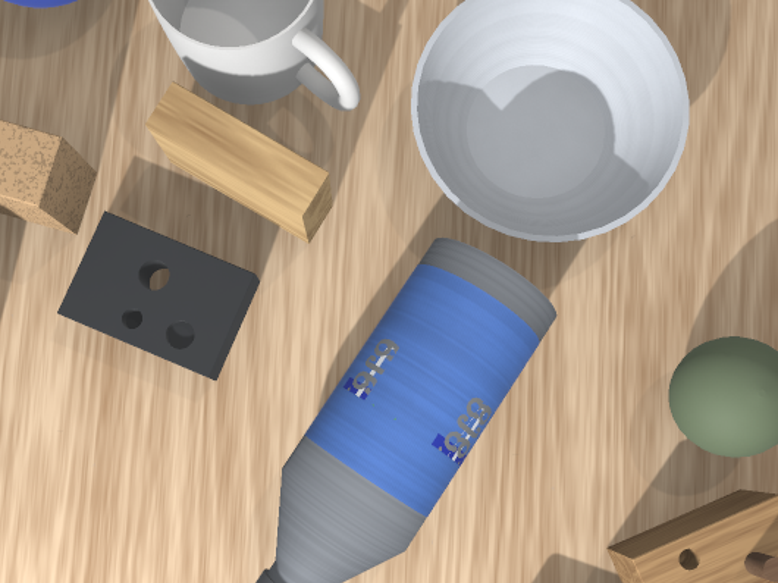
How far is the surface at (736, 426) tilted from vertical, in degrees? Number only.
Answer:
52
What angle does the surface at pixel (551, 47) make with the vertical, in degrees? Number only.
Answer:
51
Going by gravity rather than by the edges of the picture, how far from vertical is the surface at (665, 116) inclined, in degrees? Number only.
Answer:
31
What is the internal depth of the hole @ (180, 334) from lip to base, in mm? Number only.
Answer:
4
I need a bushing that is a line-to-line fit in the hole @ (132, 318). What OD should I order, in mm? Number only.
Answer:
10
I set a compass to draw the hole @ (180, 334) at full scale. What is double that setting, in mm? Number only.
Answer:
14
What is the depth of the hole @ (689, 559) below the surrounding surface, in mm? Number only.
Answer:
17
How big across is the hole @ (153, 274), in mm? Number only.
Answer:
15
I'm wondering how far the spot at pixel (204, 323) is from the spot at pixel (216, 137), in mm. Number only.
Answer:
88
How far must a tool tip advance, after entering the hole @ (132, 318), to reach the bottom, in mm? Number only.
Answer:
8
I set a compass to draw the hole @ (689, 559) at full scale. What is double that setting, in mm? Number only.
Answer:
9
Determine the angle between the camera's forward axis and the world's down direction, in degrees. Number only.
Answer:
10
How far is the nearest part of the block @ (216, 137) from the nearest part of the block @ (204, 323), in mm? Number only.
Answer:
30
